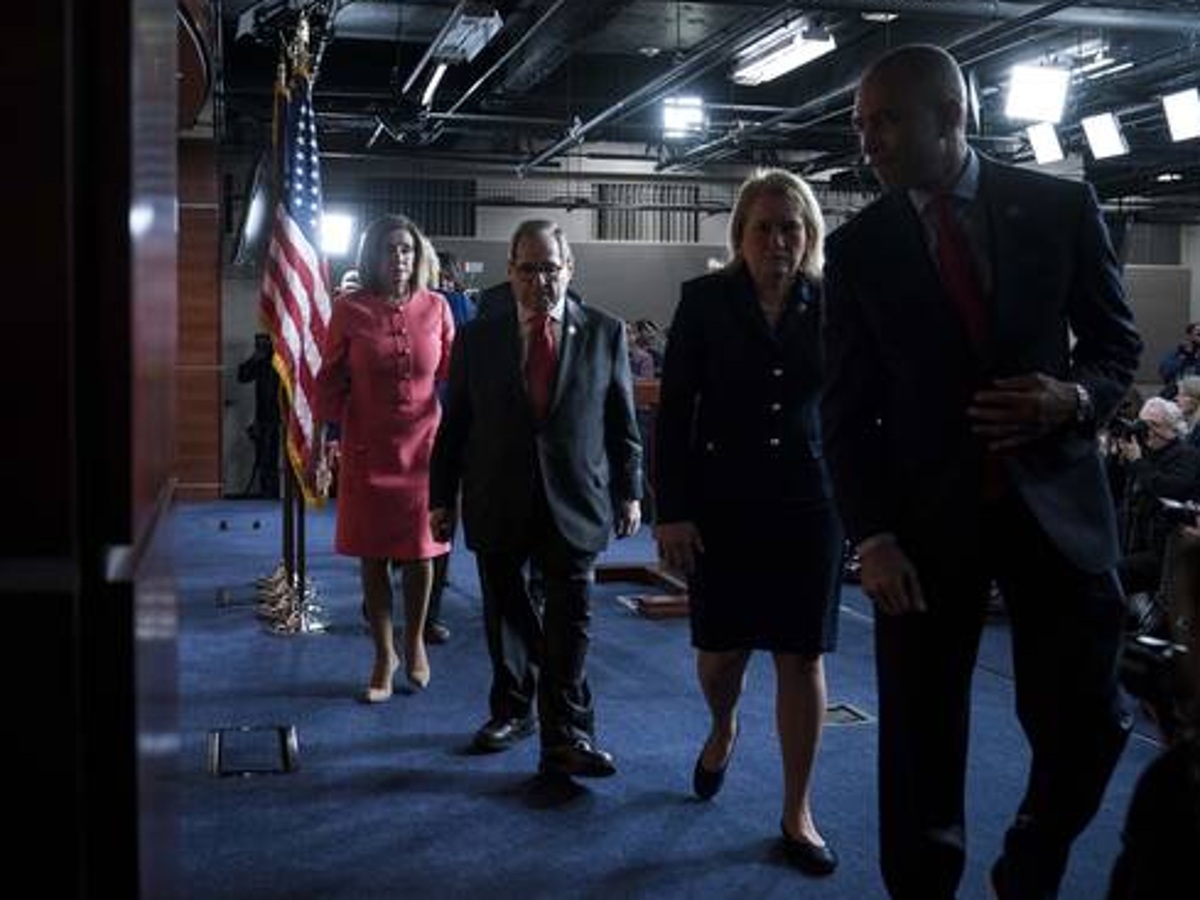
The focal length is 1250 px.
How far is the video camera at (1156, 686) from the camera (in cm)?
175.4
